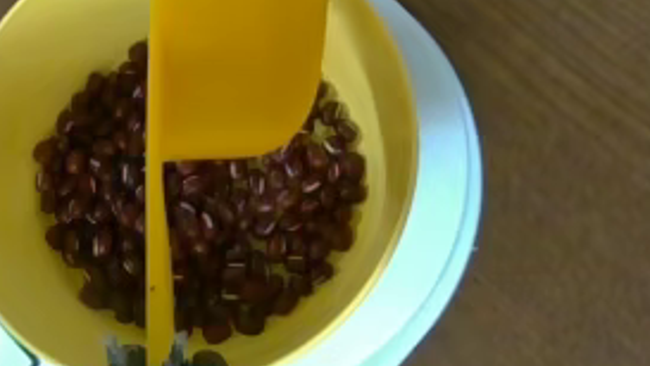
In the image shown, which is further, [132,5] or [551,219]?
[551,219]

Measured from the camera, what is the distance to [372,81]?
0.672 ft

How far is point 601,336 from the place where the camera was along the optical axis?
25.3cm

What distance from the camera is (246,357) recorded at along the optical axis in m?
0.19

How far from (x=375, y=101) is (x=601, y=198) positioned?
0.303 feet

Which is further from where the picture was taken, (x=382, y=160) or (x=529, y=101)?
(x=529, y=101)

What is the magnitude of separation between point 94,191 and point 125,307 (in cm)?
3.5

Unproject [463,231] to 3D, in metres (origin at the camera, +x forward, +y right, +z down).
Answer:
(0.237, 0.038, 0.013)

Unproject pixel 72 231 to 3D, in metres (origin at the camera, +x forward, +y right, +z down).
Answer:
(0.216, -0.072, 0.014)

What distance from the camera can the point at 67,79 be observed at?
0.737ft

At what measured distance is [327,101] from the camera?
0.23 meters

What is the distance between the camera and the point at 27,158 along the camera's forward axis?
21.7 cm

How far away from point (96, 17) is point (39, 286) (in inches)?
3.11

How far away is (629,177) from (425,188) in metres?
0.08

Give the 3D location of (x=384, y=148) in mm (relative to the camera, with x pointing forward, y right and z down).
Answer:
(212, 15, -10)

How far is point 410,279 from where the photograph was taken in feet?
0.73

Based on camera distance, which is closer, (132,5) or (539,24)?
(132,5)

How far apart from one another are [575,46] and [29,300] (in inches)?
7.61

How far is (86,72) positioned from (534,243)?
15.0cm

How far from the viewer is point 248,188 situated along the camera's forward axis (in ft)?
0.73

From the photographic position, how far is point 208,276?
0.712ft
